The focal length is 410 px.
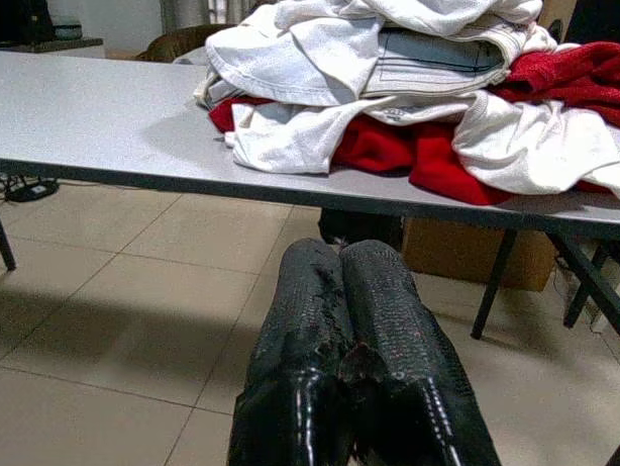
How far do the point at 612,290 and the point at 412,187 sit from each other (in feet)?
1.286

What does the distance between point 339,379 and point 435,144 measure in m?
0.349

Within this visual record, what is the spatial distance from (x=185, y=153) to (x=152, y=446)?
706mm

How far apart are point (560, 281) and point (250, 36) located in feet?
4.372

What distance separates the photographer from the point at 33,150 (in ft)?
1.413

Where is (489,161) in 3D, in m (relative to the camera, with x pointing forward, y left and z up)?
(0.352, -0.154, 0.062)

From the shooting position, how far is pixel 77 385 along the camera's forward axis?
3.195 feet

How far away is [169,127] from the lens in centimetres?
50.5

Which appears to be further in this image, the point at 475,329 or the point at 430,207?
the point at 475,329

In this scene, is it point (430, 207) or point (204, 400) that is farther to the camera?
point (204, 400)

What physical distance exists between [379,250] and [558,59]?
372mm

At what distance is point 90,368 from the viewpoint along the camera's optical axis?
3.343 ft

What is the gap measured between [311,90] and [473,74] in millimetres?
146

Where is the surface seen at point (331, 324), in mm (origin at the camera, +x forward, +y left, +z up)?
(66, -3, -15)

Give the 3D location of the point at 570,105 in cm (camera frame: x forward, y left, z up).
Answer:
(37.2, -23.7, 11.6)

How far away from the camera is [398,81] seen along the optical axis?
367mm

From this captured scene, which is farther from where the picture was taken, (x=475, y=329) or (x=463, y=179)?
(x=475, y=329)

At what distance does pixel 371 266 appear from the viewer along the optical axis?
76 millimetres

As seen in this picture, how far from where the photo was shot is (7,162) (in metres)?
0.412

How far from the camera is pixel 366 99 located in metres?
0.380

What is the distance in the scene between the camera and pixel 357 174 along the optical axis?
0.408 meters
